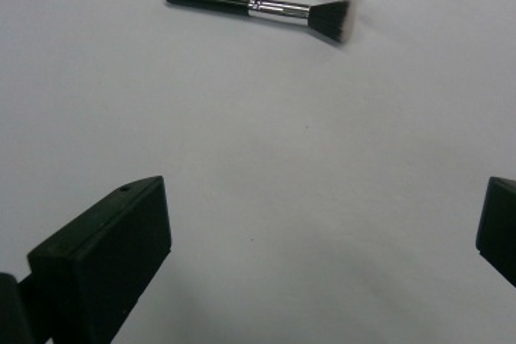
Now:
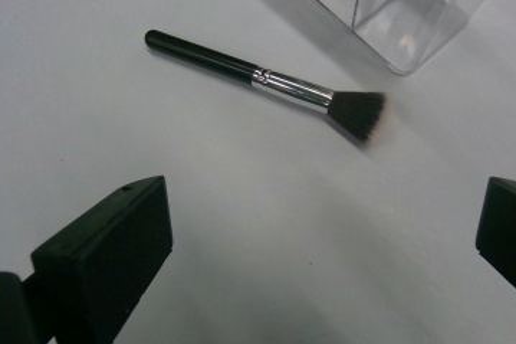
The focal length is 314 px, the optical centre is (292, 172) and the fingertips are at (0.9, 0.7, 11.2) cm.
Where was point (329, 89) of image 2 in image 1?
[307, 5]
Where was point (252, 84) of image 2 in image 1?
[249, 13]
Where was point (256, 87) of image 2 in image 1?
[252, 15]
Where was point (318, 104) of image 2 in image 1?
[300, 17]
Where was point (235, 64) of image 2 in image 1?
out of view
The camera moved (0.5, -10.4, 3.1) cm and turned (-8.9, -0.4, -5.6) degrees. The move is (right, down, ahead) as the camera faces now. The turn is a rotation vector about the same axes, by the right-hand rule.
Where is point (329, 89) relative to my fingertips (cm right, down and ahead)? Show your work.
In image 1: (307, 5)
Lens distortion: small
With the camera's turn undone = (307, 5) rotated by (8.9, 0.4, 5.6) degrees = (331, -61)
Parallax in y = -61 - 89 = -150 px
Pixels from centre = -61 - 172 = -233 px
Depth = (focal length × move down - pixels from centre × move ahead) / parallax = (314 × (-10.4) - (-233) × 3.1) / (-150) = (-3265.6 - (-722.3)) / (-150) = -2543.3 / (-150) = 17.0 cm
Right of the camera = (x - centre x) × depth / focal length = (329 - 292) × 17.0 / 314 = 2.0 cm
Down from the camera = (y - centre y) × depth / focal length = (89 - 172) × 17.0 / 314 = -4.5 cm
Offset = (right, down, depth) - fingertips = (2.0, -4.5, 17.0) - (0.9, 0.7, 11.2) = (1.1, -5.2, 5.8) cm
Between the fingers? no
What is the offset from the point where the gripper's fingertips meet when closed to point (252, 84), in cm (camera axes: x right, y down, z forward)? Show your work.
In image 1: (249, 13)
Lens distortion: small
With the camera's turn undone = (249, 13) rotated by (8.9, 0.4, 5.6) degrees = (267, -58)
Parallax in y = -58 - 84 = -142 px
Pixels from centre = -58 - 172 = -230 px
Depth = (focal length × move down - pixels from centre × move ahead) / parallax = (314 × (-10.4) - (-230) × 3.1) / (-142) = (-3265.6 - (-713)) / (-142) = -2552.6 / (-142) = 18.0 cm
Right of the camera = (x - centre x) × depth / focal length = (252 - 292) × 18.0 / 314 = -2.3 cm
Down from the camera = (y - centre y) × depth / focal length = (84 - 172) × 18.0 / 314 = -5.0 cm
Offset = (right, down, depth) - fingertips = (-2.3, -5.0, 18.0) - (0.9, 0.7, 11.2) = (-3.2, -5.7, 6.8) cm
Between the fingers? no
